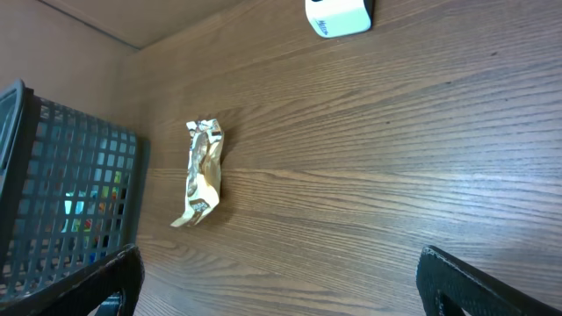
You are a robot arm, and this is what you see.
Operator: Please report the distance between the lens and the scanner.
Robot: 40.4 cm
Operator: lateral offset of the scanner from the gripper fingers?
Robot: 8.3 cm to the right
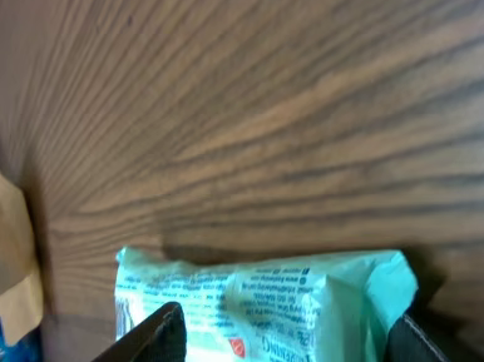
Operator: Please report the distance between the lens and the packet @ (265, 317).
Robot: 10.1 cm
Operator: lateral offset of the packet @ (265, 317) from the gripper fingers?
Robot: 0.5 cm to the left
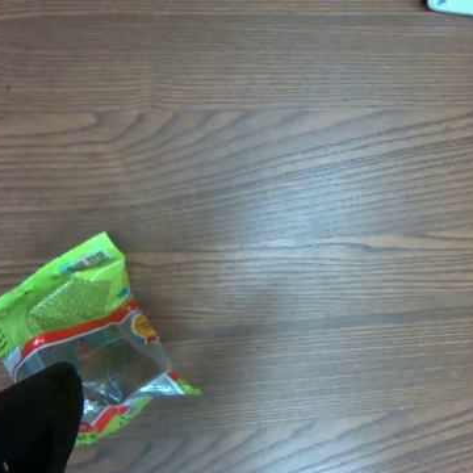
Operator: Please report the distance between the lens and the green bag @ (62, 315).
Robot: 30.8 cm
Operator: lateral offset of the green bag @ (62, 315) from the gripper fingers?
Robot: 17.3 cm to the left
